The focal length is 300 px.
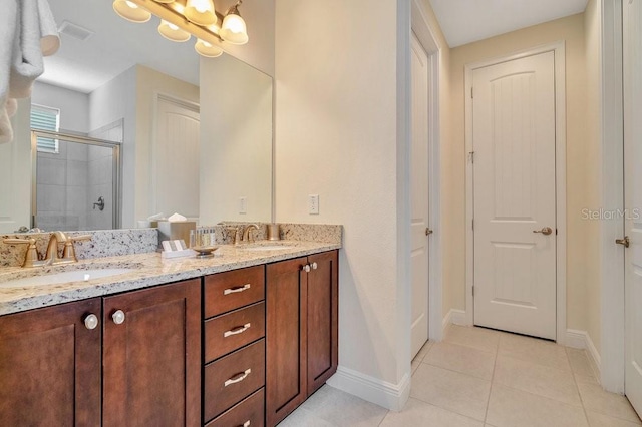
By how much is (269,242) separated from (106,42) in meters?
1.29

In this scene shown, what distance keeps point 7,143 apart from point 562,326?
3.52 m

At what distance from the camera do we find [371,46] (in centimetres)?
173

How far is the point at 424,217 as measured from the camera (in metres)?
2.41

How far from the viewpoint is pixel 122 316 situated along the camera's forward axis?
0.85 meters

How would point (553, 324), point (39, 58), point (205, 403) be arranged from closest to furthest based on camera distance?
1. point (39, 58)
2. point (205, 403)
3. point (553, 324)

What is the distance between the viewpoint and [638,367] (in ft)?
5.07

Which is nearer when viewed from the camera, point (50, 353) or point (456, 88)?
point (50, 353)

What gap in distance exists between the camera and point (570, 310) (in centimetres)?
241

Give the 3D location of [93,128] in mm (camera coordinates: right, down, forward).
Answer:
(-989, -369, 1322)

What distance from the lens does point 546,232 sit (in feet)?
8.13

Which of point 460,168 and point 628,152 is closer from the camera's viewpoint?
point 628,152

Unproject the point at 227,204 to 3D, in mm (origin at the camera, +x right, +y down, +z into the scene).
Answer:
(-601, -55, 1946)

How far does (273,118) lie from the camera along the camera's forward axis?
2.14 metres

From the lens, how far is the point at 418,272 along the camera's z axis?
2.28m

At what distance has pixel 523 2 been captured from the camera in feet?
7.47

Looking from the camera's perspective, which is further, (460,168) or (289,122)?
(460,168)

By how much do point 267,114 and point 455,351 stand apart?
2.24 metres

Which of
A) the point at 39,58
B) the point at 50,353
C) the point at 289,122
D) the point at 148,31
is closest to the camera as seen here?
the point at 50,353

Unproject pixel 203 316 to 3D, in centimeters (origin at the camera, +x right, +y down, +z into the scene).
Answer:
(-41, 36, 107)

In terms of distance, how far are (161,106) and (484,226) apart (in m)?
2.67

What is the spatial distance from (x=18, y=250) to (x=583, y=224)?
336 centimetres

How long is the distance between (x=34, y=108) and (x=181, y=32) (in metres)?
0.80
